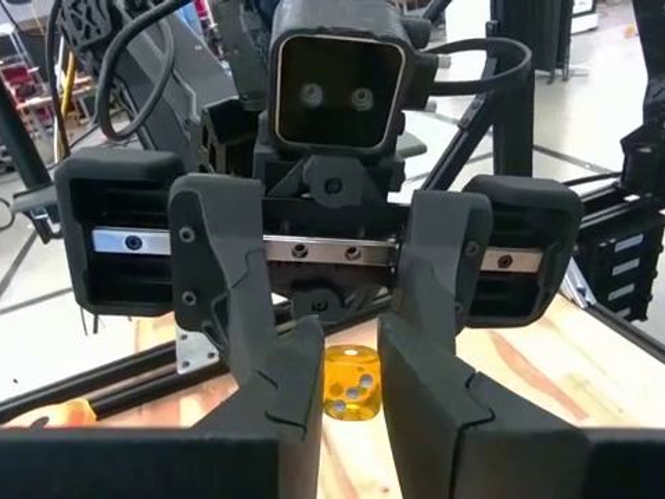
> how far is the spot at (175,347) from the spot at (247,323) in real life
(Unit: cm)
About 47.6 cm, straight-line.
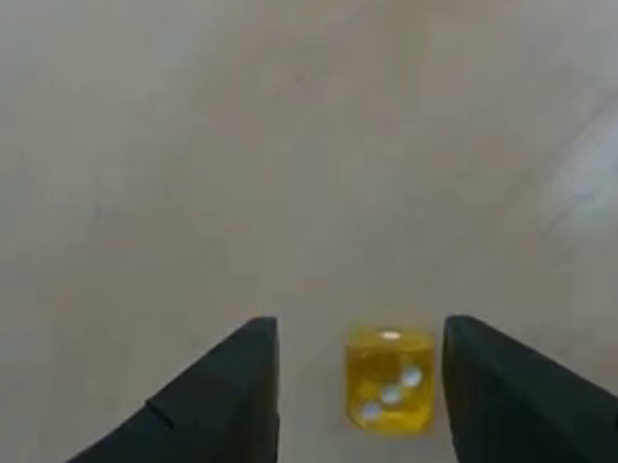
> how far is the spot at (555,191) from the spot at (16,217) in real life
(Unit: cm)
About 8.9 cm, straight-line.
